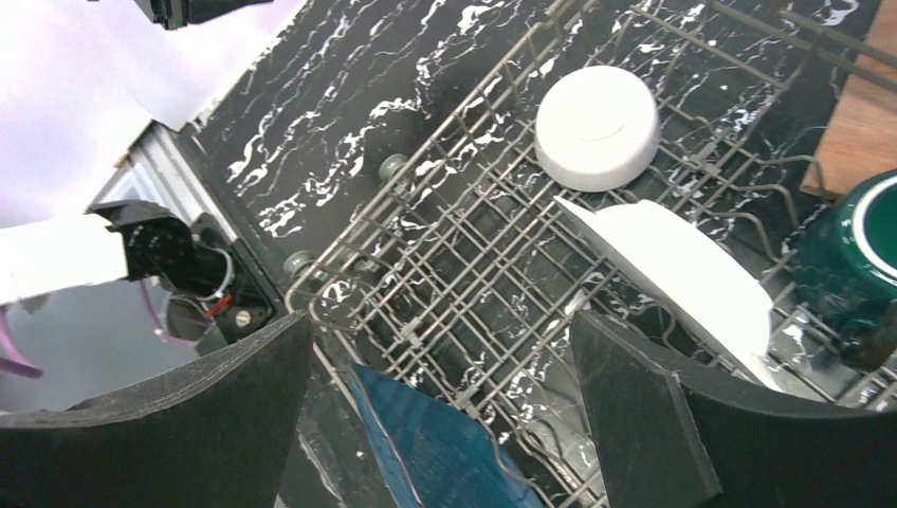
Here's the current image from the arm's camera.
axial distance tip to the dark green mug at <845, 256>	0.088 m
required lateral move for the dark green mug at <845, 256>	right
